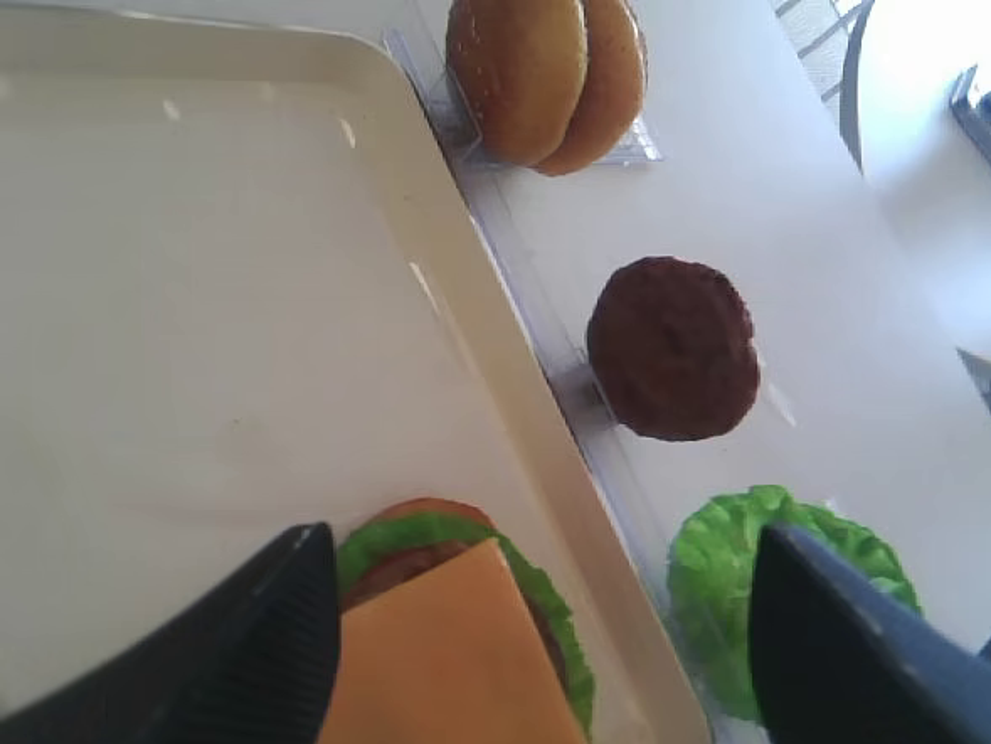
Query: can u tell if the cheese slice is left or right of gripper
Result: Confirmed: left.
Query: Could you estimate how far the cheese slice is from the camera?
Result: Approximately 25 cm.
